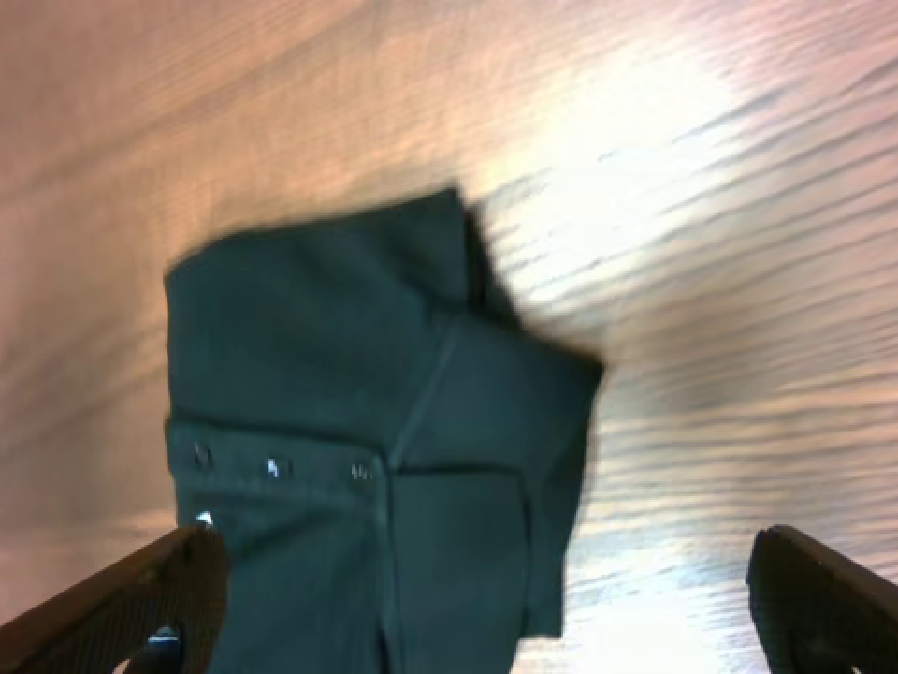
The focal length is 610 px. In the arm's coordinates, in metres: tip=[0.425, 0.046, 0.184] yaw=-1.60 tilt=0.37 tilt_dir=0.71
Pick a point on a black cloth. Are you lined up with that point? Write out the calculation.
Black cloth: at (376, 424)
Spot straight below the gripper: (594, 349)
Gap right in the image ≈ -0.085 m
Gap up in the image ≈ -0.029 m
Image right, in the arm's axes = (cos(yaw), sin(yaw)) = (cos(-1.60), sin(-1.60)) = (-0.029, -1.000)
Image up, in the arm's axes = (-sin(yaw), cos(yaw)) = (1.000, -0.029)
Move = gap right × image right + gap up × image up = -0.085 × (-0.029, -1.000) + (-0.029) × (1.000, -0.029) = (-0.027, 0.086) m
New position = tip + move = (0.425, 0.046) + (-0.027, 0.086) = (0.398, 0.132) m
Distance to move = √((-0.027)² + 0.086²) = 0.090 m
Lined up (within 0.02 m)? 0.090 ≥ 0.02, so no
